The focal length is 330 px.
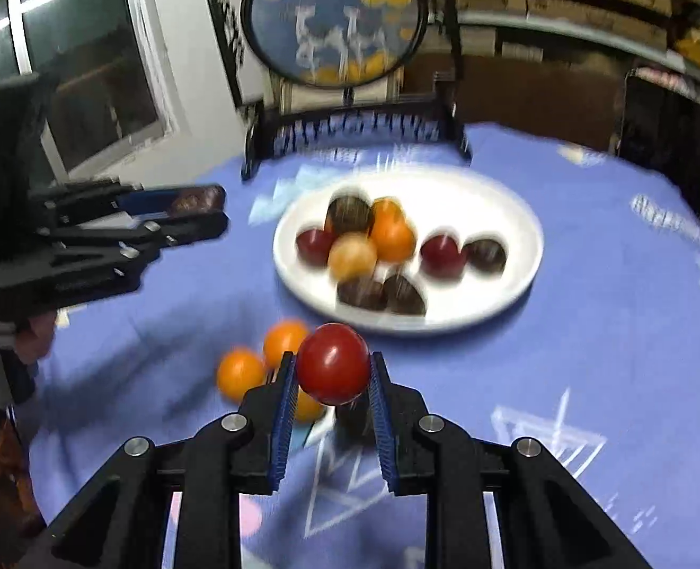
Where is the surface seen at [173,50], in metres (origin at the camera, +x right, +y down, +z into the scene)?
(-0.726, -0.984, 0.952)

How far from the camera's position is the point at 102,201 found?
0.157 m

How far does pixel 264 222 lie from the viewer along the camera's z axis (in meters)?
0.403

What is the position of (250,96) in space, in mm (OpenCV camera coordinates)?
(-475, -921, 1351)

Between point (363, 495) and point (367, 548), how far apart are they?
0.034 m

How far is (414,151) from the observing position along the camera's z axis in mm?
532

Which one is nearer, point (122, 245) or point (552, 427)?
point (122, 245)

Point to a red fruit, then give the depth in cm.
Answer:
[332,364], 10.7 cm

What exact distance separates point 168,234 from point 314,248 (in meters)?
0.155

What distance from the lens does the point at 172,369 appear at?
0.244m

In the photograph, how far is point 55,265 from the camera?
0.095m

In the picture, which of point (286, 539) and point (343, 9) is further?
point (343, 9)

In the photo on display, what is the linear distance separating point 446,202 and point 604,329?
227mm

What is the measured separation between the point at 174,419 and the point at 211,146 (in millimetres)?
1432

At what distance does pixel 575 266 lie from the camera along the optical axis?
0.270 m

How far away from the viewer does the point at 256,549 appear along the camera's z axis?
0.447ft

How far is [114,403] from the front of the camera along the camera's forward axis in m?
0.216

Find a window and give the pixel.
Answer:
[41, 72]

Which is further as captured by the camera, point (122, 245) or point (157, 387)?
point (157, 387)
